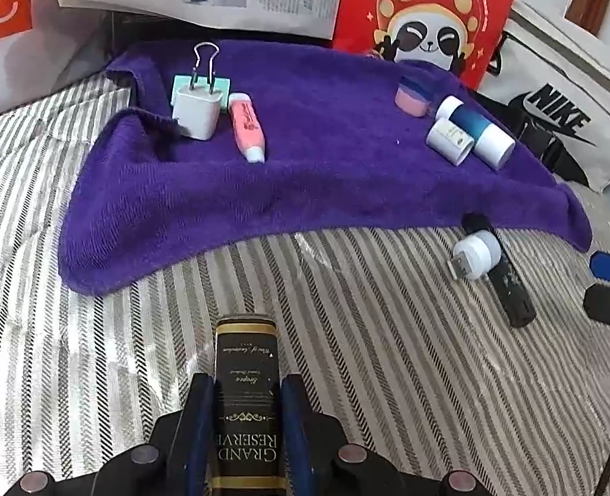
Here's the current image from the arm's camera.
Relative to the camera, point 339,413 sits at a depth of 12.9 centimeters.
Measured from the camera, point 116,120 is 16.0 centimeters away.
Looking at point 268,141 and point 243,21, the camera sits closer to point 268,141.
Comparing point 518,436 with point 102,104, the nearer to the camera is point 518,436.
